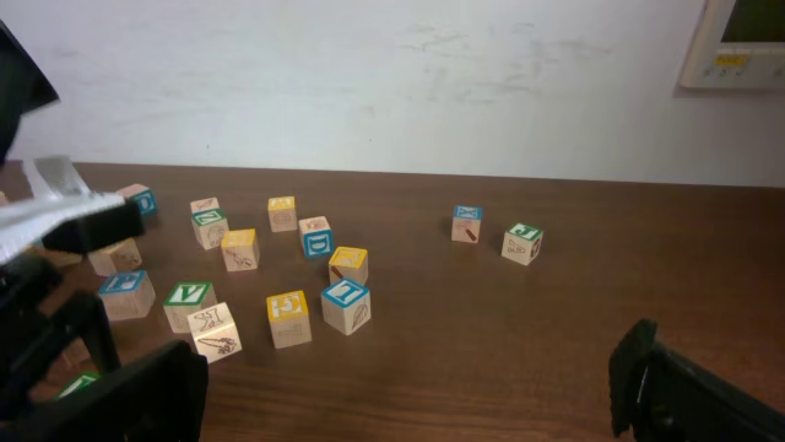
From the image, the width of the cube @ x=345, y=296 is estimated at 1.5 inches.
